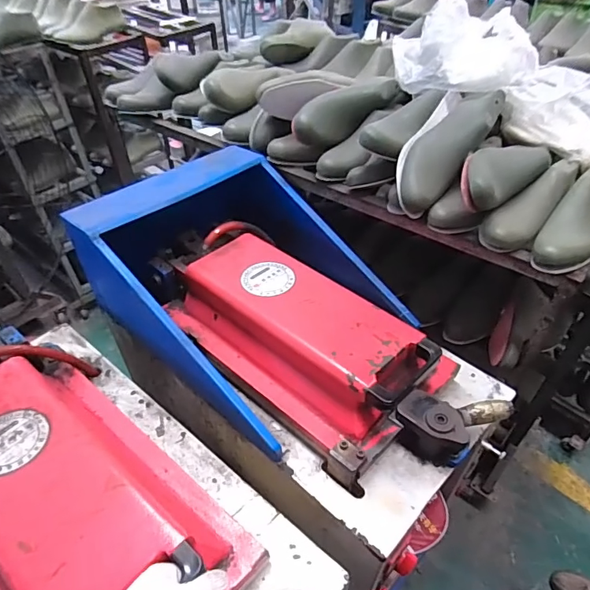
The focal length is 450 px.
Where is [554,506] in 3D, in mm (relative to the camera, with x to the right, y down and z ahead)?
(911, 745, 1479)

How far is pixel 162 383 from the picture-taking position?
0.911m

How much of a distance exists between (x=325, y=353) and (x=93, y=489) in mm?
360

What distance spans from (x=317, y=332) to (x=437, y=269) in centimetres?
43.1

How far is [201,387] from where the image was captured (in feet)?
2.514

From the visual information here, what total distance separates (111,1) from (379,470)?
76.27 inches

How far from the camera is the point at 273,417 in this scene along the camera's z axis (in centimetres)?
74.3

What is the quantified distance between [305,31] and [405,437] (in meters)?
1.069

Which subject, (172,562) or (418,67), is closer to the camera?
(172,562)

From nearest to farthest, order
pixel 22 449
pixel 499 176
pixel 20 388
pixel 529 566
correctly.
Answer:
pixel 22 449
pixel 20 388
pixel 499 176
pixel 529 566

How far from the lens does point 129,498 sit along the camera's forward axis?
1.699 feet

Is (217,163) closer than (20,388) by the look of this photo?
No

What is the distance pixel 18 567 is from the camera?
0.462m

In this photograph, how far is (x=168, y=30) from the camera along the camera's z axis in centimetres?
187.5

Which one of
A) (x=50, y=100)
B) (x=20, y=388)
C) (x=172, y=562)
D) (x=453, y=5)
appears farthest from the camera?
(x=50, y=100)

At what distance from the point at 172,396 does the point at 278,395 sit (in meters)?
0.273

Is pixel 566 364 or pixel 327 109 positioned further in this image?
pixel 566 364

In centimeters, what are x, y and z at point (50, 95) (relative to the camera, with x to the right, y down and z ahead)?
(-88.2, -70.2, 179.2)

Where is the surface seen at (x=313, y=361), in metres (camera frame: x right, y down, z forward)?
(0.029, 0.106, 0.695)

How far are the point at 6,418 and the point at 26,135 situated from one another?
143.7cm

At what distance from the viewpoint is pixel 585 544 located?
55.03 inches

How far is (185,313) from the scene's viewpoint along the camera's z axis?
2.903 ft

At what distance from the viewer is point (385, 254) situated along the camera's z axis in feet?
3.668
